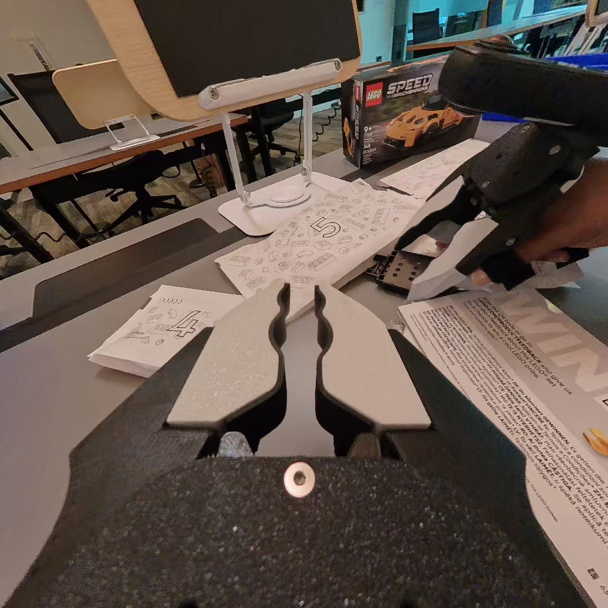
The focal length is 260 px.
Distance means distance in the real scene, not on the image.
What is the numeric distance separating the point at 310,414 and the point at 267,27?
1.460 feet

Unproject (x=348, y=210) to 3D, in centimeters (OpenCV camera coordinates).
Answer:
(5.9, -12.4, 33.7)

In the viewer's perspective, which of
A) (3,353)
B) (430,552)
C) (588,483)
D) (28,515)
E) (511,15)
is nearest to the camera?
(430,552)

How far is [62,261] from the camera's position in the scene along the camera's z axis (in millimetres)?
411

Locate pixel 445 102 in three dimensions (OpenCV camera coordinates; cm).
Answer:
(26.7, -38.1, 48.2)

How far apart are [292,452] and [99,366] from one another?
0.207 metres

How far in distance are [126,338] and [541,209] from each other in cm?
34.3

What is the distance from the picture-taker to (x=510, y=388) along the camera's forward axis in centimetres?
17.7

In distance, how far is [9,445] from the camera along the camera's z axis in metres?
0.201

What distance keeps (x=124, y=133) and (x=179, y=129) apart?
0.906 feet

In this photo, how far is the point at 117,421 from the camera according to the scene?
62mm

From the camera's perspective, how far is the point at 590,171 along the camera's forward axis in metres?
0.170

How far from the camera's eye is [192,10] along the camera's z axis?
0.276 meters

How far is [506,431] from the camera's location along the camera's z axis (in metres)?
0.159

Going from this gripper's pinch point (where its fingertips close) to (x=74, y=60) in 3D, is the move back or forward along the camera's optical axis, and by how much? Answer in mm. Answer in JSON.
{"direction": "forward", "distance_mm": 4309}

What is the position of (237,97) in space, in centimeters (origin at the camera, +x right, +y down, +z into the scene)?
(-8.0, -25.0, 31.0)

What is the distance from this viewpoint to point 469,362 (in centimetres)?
19.3

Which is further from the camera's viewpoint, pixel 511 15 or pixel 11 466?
pixel 511 15

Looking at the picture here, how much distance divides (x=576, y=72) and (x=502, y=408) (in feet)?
0.636

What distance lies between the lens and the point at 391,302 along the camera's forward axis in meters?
0.254

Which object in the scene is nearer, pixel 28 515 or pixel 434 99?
pixel 28 515

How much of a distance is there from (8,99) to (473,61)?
8.978 feet

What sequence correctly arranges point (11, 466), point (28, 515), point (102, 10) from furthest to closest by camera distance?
1. point (102, 10)
2. point (11, 466)
3. point (28, 515)

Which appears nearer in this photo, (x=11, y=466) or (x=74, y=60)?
(x=11, y=466)

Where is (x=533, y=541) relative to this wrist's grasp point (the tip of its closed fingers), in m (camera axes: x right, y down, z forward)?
(0.042, 0.052, -0.098)

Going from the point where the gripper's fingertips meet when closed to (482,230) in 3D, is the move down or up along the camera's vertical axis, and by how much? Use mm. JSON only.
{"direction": "up", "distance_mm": 45}

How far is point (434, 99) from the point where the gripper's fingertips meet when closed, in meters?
0.550
